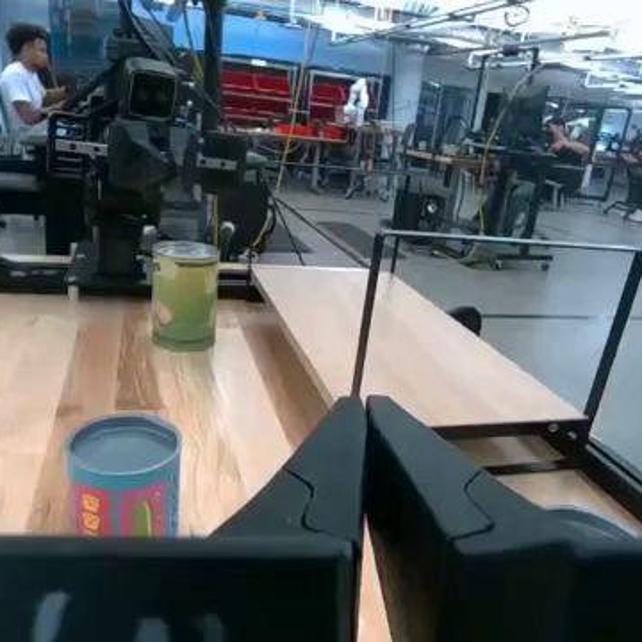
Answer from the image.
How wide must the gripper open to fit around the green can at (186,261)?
6.6 cm
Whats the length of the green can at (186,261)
11.1 cm
